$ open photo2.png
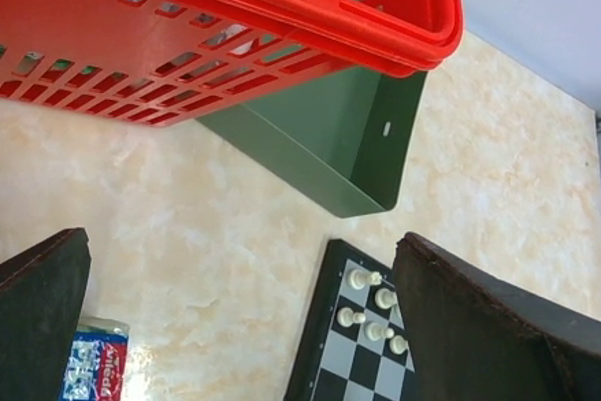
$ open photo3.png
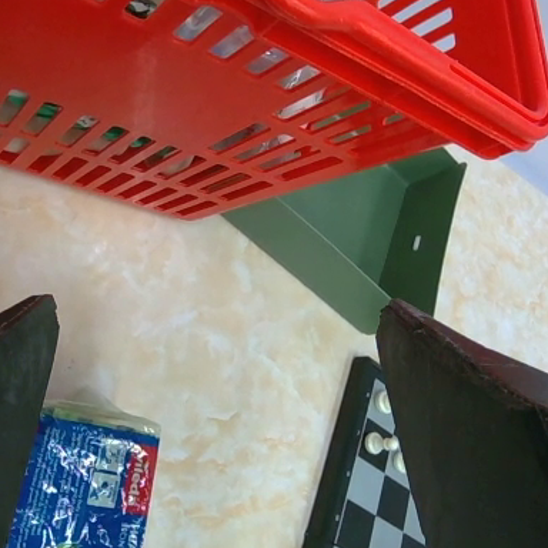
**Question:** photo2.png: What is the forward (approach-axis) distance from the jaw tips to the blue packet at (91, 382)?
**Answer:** 15 mm

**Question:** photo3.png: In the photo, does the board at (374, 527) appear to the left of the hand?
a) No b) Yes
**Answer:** a)

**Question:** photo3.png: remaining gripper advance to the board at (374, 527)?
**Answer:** 22 mm

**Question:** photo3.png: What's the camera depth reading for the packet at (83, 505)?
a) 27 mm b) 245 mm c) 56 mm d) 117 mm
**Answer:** b)

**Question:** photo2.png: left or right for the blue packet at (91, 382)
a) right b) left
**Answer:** b)

